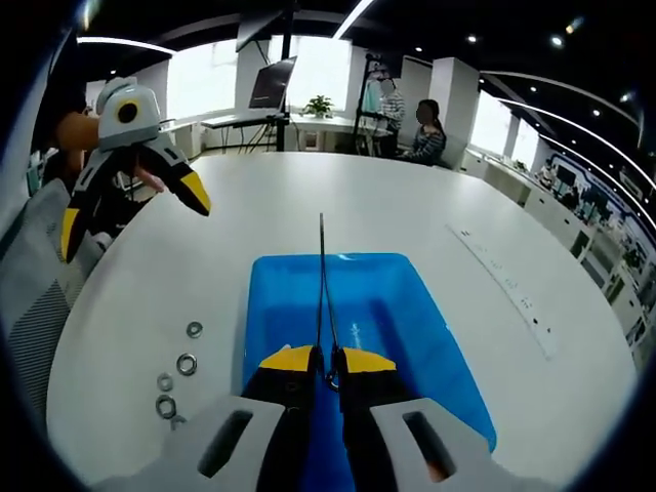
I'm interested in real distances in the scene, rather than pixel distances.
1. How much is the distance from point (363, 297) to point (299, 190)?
27.0 centimeters
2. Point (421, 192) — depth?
47.1 centimeters
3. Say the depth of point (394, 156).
219.6 centimeters
